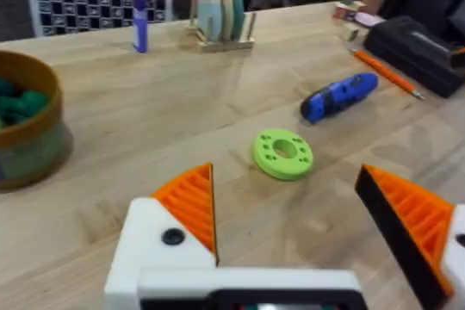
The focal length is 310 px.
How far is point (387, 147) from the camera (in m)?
0.541
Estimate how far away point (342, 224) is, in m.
0.419
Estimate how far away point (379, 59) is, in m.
0.751
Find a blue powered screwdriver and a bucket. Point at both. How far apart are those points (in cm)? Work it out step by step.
Blue powered screwdriver: at (345, 91), depth ≈ 56.0 cm
Bucket: at (4, 159), depth ≈ 32.0 cm
Offset across the image ≈ 46.5 cm
Depth offset = 56.0 - 32.0 = 24.0 cm
Total distance = √(offset across the image² + depth offset²) = √(46.5² + 24.0²) = 52.3 cm
